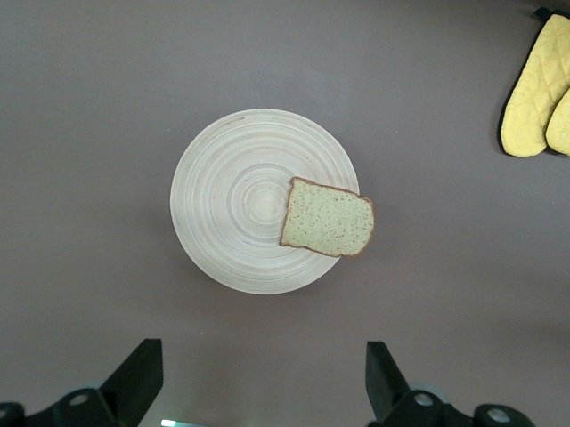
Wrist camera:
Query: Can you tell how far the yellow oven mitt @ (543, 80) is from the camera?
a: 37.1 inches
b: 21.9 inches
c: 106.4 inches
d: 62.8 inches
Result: b
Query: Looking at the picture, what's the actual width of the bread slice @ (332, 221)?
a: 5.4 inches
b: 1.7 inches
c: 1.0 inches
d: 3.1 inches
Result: a
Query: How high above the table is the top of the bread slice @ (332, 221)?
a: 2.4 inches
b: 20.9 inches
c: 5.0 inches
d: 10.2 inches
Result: a
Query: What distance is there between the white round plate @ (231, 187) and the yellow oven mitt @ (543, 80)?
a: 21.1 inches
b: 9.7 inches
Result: a
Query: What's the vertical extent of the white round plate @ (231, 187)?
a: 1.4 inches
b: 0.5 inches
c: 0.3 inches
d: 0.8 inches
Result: a
